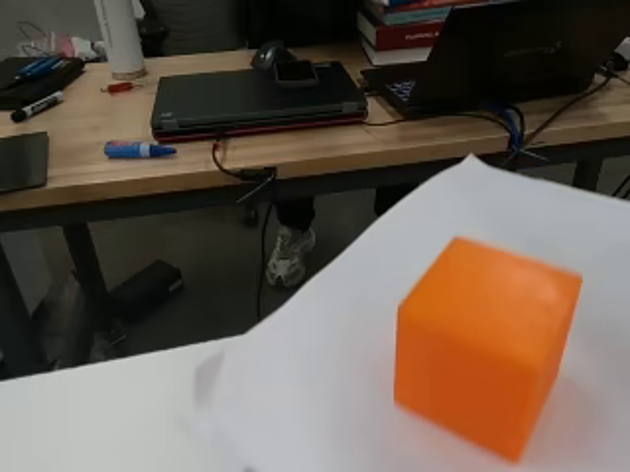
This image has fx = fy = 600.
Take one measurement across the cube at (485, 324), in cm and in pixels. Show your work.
True size ≈ 5.5 cm
Edge pixels: (440, 425), (517, 255)
Apparent size = √((517 - 440)² + (425 - 255)²) = 187 px
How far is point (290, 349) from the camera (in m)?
0.205
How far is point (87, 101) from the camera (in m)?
1.173
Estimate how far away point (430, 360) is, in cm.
16.7
